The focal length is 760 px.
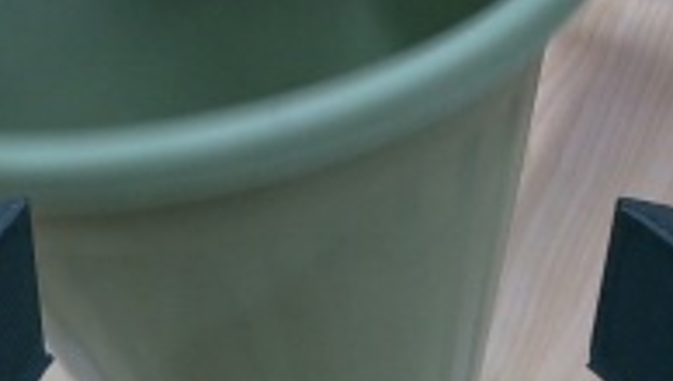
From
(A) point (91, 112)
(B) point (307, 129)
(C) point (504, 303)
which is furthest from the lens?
(C) point (504, 303)

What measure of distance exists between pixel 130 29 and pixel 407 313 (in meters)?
0.175

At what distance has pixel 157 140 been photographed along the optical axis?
15.0 centimetres

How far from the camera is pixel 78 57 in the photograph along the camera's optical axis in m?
0.298

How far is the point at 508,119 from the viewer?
0.199m

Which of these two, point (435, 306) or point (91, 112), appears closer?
point (435, 306)

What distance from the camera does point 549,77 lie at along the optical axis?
493 mm

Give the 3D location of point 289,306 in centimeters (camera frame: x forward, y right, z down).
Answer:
(19.0, -1.2, 3.0)

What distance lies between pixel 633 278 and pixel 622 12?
490 millimetres

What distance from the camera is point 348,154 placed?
15.5 centimetres

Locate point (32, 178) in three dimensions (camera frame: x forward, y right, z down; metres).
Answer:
(0.151, -0.063, -0.003)

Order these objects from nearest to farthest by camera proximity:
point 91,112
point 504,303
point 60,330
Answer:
point 60,330 → point 91,112 → point 504,303

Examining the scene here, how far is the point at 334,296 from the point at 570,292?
0.199 metres

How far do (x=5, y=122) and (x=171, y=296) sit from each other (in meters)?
0.133

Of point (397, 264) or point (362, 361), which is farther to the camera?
point (362, 361)

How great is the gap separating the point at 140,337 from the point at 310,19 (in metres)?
0.177

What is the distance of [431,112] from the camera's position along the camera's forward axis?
0.155 m

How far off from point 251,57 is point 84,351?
6.47 inches

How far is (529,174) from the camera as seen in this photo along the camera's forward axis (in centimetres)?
42.4

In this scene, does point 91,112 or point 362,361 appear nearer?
point 362,361

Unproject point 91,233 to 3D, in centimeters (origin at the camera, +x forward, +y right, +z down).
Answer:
(16.5, -5.5, 1.0)

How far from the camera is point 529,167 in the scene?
1.409 ft

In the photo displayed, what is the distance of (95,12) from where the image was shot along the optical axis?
300 mm
